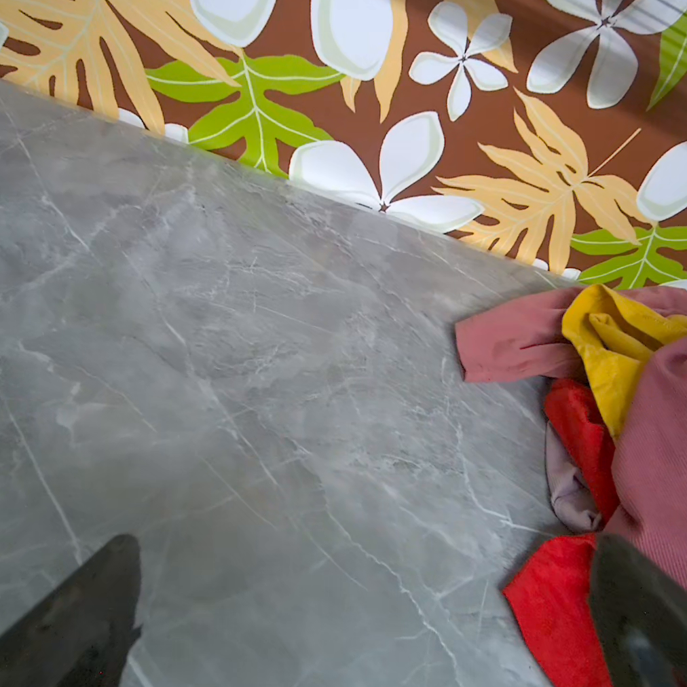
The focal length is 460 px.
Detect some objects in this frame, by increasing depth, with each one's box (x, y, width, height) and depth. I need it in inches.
- gray cloth: [545, 424, 56, 109]; 12.6 in
- red cloth: [544, 379, 75, 144]; 13.9 in

